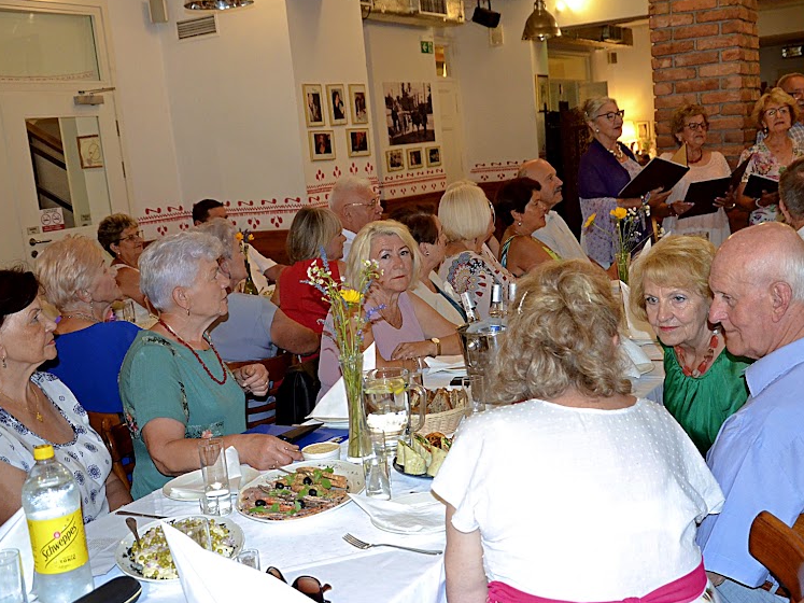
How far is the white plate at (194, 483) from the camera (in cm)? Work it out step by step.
Opposite edges: (161, 492), (260, 474)
Real size: about 24.4 cm
Size in the image = sqrt((260 - 161)^2 + (492 - 474)^2) = 101 px
Focal length: about 890 px
Depth = focal length * real size / size in the image = 890 * 24.4 / 101 = 215.0 cm
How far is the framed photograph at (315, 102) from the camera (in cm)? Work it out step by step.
Opposite edges: (311, 84), (316, 126)
Real size: about 38.6 cm
Size in the image = sqrt((316 - 311)^2 + (126 - 84)^2) = 42 px
Depth = focal length * real size / size in the image = 890 * 38.6 / 42 = 818.0 cm
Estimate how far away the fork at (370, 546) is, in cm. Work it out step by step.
Opposite edges: (343, 536), (441, 554)
Real size: about 20.3 cm
Size in the image = sqrt((441 - 343)^2 + (554 - 536)^2) = 100 px
Depth = focal length * real size / size in the image = 890 * 20.3 / 100 = 180.7 cm
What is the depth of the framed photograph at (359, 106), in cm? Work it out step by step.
Opposite edges: (356, 84), (360, 124)
Real size: about 39.4 cm
Size in the image = sqrt((360 - 356)^2 + (124 - 84)^2) = 40 px
Depth = focal length * real size / size in the image = 890 * 39.4 / 40 = 876.6 cm
